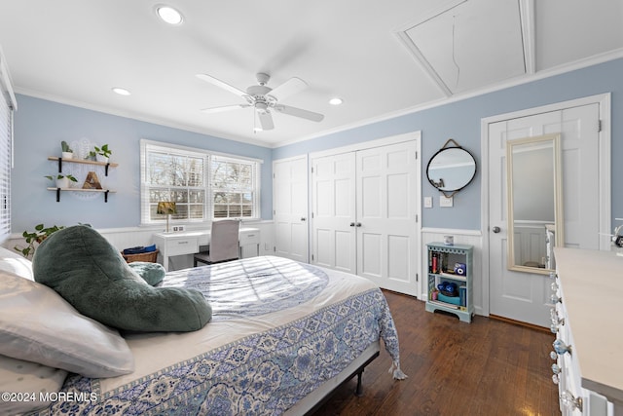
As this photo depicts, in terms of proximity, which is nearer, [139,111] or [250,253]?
[139,111]

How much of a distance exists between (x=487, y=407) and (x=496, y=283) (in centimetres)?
153

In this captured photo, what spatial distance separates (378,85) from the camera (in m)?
2.64

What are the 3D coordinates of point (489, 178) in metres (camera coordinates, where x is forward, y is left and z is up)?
(2.73, -1.91, 0.31)

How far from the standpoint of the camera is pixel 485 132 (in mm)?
2730

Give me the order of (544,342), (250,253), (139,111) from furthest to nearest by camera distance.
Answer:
(250,253) → (139,111) → (544,342)

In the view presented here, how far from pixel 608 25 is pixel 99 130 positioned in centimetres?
497

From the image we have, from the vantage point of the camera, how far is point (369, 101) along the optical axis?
3.06 m

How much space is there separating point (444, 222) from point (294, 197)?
8.65 ft

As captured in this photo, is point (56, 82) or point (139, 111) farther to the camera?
point (139, 111)

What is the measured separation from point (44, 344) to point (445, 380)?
2.13 metres

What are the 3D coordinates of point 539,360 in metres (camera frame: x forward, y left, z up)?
(1.95, -1.76, -1.18)

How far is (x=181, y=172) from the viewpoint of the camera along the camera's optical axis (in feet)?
13.0

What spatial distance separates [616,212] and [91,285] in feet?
11.6

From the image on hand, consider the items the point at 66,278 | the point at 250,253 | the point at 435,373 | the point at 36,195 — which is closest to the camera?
the point at 66,278

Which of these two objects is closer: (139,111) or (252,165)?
(139,111)

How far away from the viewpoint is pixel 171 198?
3.85 meters

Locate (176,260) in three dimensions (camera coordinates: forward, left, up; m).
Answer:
(3.85, 2.05, -0.80)

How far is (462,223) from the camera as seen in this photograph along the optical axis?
2910 mm

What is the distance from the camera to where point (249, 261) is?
239 centimetres

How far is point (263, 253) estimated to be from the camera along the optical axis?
197 inches

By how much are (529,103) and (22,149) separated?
5.25 metres

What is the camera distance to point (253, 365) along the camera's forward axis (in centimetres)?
101
